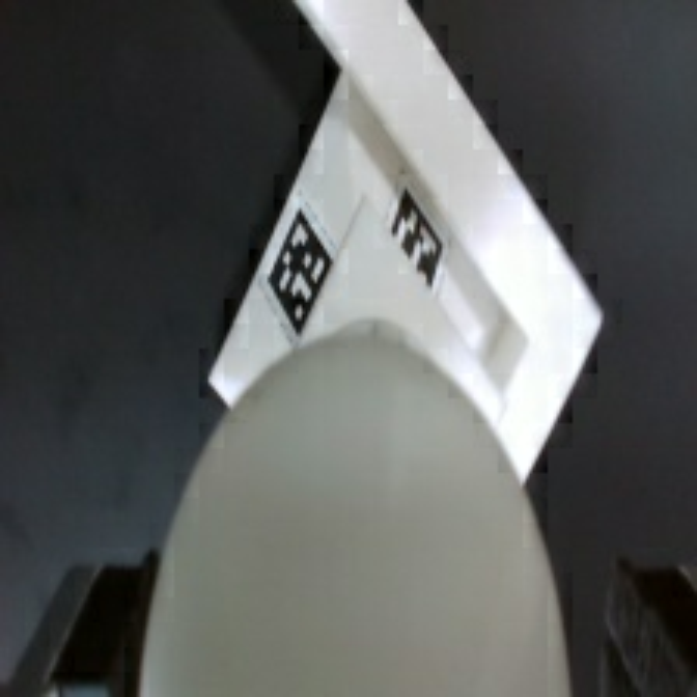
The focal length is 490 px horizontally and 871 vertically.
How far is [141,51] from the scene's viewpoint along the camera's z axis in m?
0.18

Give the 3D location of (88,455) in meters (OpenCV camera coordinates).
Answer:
(-0.109, 0.026, 0.204)

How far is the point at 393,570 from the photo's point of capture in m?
0.07

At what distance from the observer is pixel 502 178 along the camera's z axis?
17.1 centimetres

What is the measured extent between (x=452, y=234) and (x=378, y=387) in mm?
123

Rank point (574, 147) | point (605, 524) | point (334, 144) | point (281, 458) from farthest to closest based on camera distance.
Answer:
point (605, 524), point (574, 147), point (334, 144), point (281, 458)

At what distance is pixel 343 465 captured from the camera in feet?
0.21

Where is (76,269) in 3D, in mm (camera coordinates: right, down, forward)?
(-108, -16, 193)

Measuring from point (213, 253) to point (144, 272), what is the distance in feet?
0.09

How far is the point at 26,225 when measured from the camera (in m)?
0.19

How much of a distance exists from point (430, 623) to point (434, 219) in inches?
5.09

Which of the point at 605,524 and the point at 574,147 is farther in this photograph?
the point at 605,524

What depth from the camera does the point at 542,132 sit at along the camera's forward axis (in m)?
0.20

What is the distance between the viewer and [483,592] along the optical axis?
7.2 cm

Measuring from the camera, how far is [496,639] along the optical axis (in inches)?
2.81

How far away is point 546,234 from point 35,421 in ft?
0.67

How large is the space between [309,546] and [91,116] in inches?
6.59

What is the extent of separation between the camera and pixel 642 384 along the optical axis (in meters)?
0.22

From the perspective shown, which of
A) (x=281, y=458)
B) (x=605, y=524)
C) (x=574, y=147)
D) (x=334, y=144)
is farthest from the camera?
(x=605, y=524)

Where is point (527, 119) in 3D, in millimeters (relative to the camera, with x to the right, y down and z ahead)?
(70, -51, 199)

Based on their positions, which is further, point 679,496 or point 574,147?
point 679,496

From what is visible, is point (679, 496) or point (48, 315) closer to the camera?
point (48, 315)

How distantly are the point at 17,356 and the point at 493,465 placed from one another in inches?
7.71
